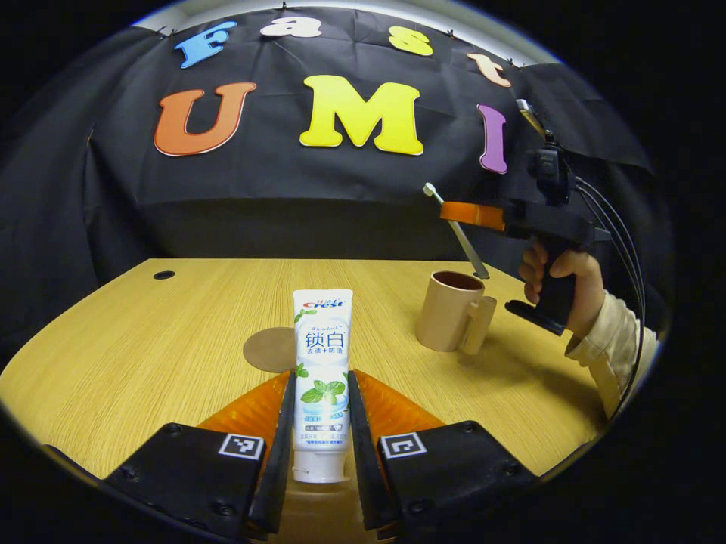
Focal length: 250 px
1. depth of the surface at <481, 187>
676 millimetres.
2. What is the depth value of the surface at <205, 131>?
412 millimetres.
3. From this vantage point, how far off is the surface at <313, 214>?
579 millimetres.
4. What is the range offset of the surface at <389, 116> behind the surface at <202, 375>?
358 millimetres.
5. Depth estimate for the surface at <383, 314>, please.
378 millimetres.
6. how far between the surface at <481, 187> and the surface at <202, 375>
854 millimetres.
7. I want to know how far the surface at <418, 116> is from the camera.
562 millimetres.
